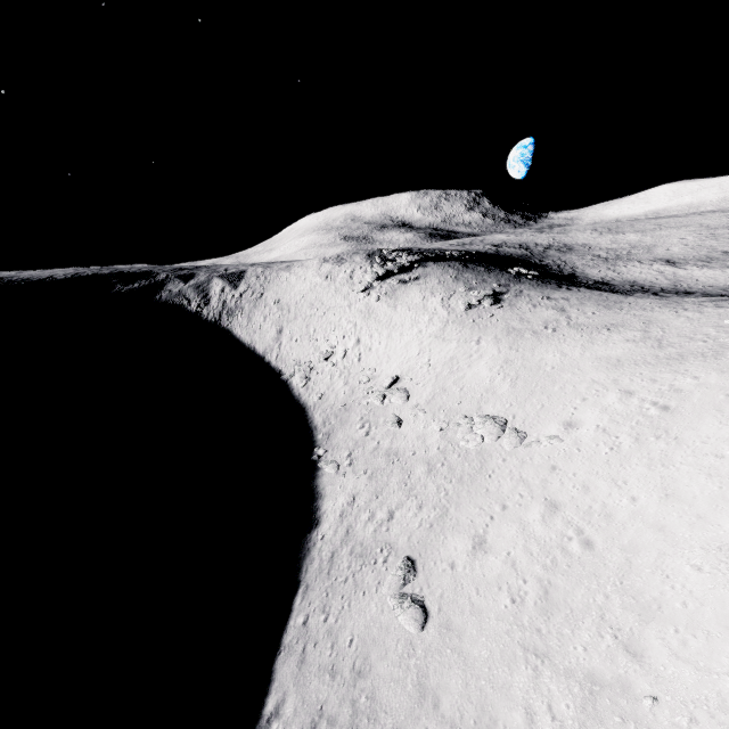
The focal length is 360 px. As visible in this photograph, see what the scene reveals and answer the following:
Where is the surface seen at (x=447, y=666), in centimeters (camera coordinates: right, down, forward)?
(239, 874, 1053)

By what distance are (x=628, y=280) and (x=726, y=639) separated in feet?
142

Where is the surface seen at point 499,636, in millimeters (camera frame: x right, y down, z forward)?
(3998, 8047, 10797)

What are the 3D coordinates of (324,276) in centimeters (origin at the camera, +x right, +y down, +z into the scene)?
(-518, -1131, 4672)

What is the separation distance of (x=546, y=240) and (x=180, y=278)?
71084mm

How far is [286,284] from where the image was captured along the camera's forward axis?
47219mm

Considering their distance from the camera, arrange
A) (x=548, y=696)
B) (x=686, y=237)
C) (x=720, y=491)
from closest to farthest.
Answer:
(x=548, y=696) → (x=720, y=491) → (x=686, y=237)

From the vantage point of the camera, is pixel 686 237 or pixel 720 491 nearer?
pixel 720 491

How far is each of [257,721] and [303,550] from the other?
7.27 metres

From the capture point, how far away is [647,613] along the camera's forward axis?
952cm

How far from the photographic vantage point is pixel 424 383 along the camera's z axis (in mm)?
29406

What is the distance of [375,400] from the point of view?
29.9 meters

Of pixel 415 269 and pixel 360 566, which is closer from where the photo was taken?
pixel 360 566

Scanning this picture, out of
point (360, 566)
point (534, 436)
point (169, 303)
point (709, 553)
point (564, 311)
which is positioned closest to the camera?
point (709, 553)

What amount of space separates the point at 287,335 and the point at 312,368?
6.89 m

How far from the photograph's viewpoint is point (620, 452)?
50.5 feet

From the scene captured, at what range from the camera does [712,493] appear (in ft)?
37.8

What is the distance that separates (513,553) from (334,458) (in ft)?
46.0

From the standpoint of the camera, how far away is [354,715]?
33.3 ft

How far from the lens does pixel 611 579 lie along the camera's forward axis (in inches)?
429

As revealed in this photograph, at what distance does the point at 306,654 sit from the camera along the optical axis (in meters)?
12.4

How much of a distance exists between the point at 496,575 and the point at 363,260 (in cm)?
4163
